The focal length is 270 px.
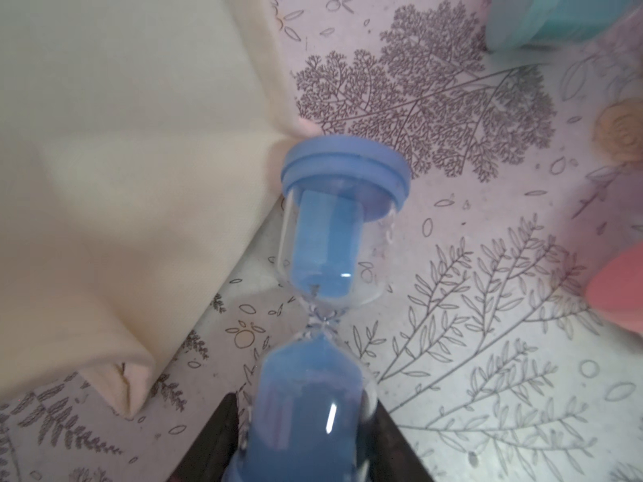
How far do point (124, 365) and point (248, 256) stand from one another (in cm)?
5.9

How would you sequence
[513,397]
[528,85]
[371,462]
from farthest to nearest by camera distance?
[528,85]
[513,397]
[371,462]

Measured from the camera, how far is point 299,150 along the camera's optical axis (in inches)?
3.20

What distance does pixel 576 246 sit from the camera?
10.8 cm

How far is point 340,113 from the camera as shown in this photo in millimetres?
121

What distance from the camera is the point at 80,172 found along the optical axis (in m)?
0.067

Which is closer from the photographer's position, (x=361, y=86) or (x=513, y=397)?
(x=513, y=397)

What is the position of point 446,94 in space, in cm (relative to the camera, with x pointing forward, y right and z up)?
(12.2, 5.3, 5.9)

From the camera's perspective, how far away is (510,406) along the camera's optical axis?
9.7 centimetres

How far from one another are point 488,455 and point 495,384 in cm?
2.2

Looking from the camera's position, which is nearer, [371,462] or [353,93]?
[371,462]

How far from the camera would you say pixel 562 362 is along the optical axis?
0.328ft

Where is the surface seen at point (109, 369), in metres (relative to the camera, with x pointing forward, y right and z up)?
(0.096, -0.081, -0.046)

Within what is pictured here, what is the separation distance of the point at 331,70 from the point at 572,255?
12.0cm

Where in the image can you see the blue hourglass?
(328,260)

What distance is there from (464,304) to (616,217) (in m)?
0.066

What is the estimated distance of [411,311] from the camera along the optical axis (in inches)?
4.09

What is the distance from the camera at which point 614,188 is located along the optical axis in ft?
0.370
